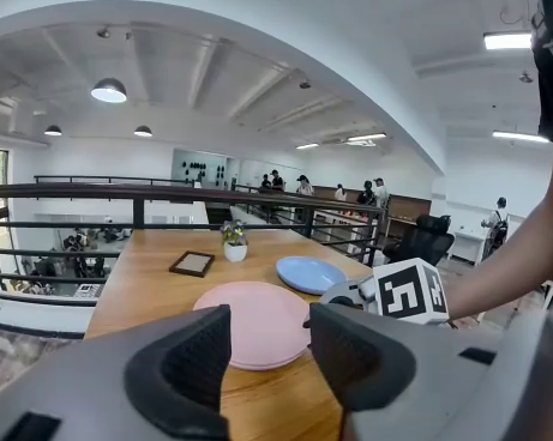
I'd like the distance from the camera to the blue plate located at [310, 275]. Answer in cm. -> 62.9 cm.
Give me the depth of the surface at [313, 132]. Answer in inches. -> 231.2 in.
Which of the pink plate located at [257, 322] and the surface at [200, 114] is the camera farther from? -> The surface at [200, 114].
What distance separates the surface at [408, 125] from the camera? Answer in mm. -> 2149 mm.
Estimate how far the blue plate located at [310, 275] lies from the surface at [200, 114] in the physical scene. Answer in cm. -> 622.2 cm.
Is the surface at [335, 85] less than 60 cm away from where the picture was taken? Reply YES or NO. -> NO.
